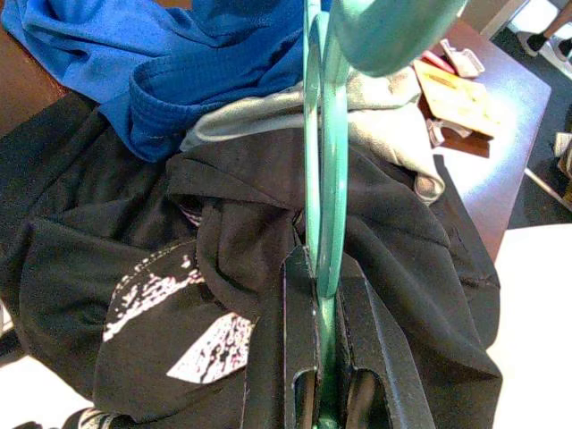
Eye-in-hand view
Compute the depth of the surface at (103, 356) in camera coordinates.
18.0cm
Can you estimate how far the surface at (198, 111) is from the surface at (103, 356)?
14.6cm
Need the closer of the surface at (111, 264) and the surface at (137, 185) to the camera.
the surface at (111, 264)
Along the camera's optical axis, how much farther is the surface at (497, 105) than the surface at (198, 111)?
26.5cm
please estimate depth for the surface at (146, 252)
21.7cm
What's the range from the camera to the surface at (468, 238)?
32.8cm
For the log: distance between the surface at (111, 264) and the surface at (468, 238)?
29.3cm
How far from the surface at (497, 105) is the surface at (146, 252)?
48.9cm
